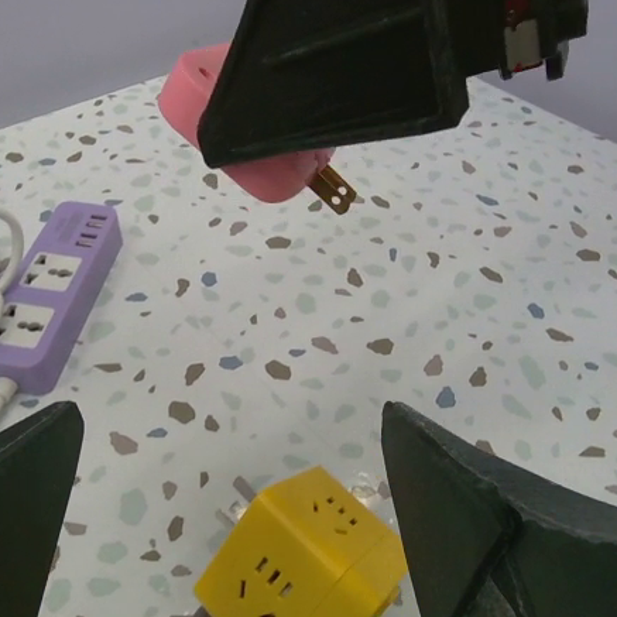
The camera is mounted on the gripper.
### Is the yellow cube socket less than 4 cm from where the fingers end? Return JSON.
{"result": false}

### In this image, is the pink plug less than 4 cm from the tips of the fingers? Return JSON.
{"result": false}

